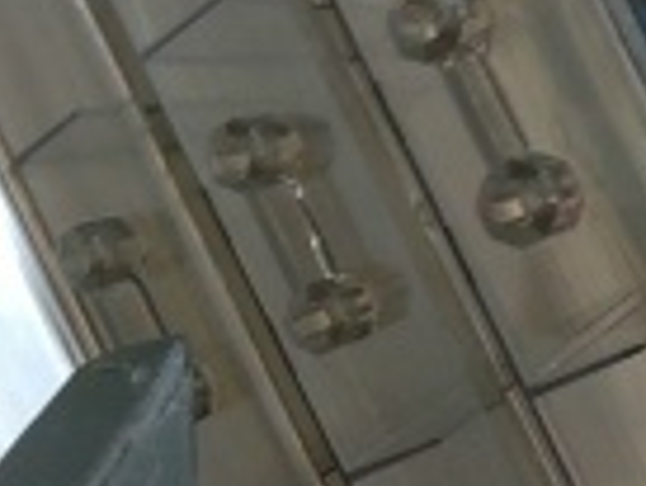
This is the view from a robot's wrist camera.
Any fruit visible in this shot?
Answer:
No, there's no fruit in view.
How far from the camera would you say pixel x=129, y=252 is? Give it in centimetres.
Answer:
16.5 cm
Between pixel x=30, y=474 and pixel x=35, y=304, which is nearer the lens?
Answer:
Pixel x=30, y=474
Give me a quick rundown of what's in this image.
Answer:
A blurry, tilted close-up of greyish-brown panels with metallic handle-like bars that have round ends, plus a dark grey-green piece at the lower left that may be part of the gripper.
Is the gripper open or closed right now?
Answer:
Can't tell, since only one dark grey-green finger-like piece shows at the lower left.
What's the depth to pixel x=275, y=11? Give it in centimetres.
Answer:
14.8 cm
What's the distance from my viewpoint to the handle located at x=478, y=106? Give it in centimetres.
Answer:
12.9 cm
